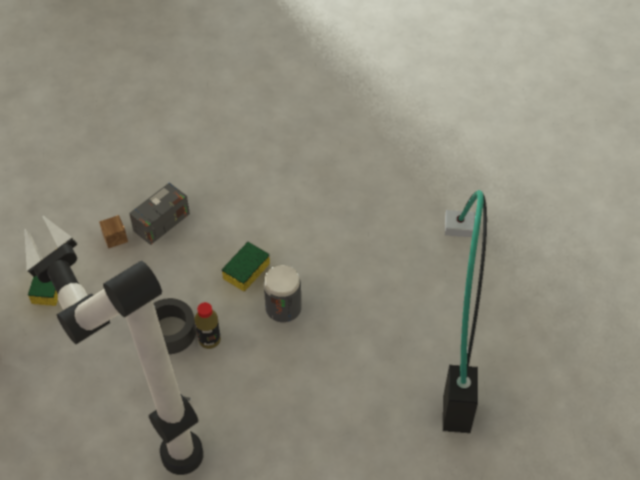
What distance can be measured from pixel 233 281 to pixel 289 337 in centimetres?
18.0

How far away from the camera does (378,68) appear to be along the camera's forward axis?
2709 millimetres

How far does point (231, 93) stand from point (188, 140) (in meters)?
0.186

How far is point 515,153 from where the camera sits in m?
2.535

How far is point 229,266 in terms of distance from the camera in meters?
2.290

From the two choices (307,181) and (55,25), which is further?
(55,25)

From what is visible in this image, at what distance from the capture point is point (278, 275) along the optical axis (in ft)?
7.162

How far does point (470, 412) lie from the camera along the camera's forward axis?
2.020 m

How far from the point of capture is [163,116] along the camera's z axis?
8.557 feet

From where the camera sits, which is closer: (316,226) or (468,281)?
(468,281)

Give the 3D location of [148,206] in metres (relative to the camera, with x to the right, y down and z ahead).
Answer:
(-0.382, -0.075, 2.350)

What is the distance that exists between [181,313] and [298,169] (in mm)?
488

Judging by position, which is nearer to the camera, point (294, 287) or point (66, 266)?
point (66, 266)

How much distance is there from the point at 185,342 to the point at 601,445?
86.3cm

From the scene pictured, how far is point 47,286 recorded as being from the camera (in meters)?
2.258

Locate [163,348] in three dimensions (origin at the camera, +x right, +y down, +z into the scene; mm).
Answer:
(-261, 181, 1756)

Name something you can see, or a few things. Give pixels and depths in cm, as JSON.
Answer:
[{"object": "block", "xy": [113, 231], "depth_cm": 233.5}, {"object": "box", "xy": [159, 213], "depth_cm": 233.8}]

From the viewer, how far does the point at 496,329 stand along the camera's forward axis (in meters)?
2.237
